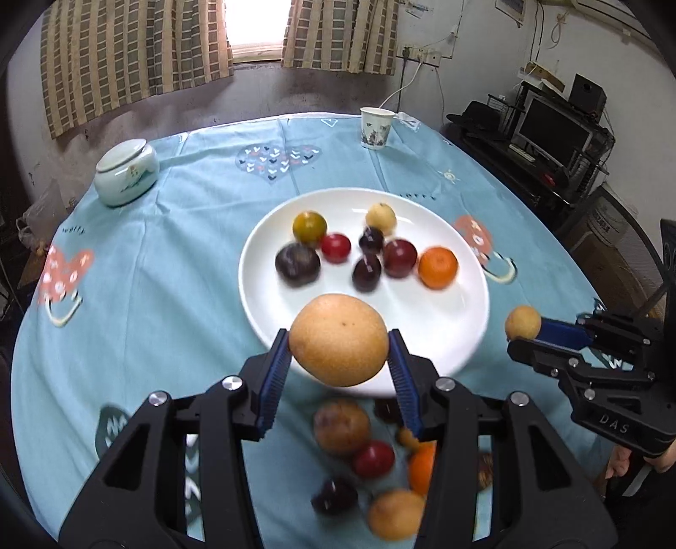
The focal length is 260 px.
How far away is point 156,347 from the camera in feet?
0.653

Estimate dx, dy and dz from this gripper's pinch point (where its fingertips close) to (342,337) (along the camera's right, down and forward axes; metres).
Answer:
(0.002, -0.007, -0.029)

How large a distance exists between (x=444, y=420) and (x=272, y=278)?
21.7cm

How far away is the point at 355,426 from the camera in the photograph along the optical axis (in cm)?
15.7

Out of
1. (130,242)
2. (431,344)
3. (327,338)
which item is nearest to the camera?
(327,338)

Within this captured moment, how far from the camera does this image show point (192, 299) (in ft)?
0.786

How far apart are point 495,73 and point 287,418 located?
1.732 metres

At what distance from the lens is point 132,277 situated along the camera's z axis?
0.244 m

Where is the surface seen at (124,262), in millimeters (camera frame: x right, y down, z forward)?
(-281, -8, 257)

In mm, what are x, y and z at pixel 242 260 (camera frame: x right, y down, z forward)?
(-91, -7, 236)

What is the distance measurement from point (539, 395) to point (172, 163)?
701mm

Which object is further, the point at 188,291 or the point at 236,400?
the point at 188,291

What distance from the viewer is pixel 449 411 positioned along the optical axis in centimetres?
6.3

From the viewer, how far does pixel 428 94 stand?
1.054m

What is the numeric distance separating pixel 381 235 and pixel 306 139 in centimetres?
33.6

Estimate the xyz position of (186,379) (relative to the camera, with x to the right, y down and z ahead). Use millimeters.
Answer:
(-135, 99, 186)

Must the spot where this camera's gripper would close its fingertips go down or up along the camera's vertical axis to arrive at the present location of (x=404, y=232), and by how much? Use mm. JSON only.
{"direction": "up", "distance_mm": 81}

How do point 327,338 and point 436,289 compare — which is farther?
point 436,289

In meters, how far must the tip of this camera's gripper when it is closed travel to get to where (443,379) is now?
0.064

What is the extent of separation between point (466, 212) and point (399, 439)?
0.350 m

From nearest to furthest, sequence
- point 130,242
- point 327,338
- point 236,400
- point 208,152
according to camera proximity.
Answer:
point 236,400 < point 327,338 < point 130,242 < point 208,152

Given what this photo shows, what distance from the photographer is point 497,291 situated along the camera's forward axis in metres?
0.287

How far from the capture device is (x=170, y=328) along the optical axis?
0.703 ft

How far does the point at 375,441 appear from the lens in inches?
6.25

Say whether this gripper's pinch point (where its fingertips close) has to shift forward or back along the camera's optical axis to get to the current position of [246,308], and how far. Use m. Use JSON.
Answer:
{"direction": "forward", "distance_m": 0.073}

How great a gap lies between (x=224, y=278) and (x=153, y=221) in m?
0.177

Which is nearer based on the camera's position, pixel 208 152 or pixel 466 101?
pixel 208 152
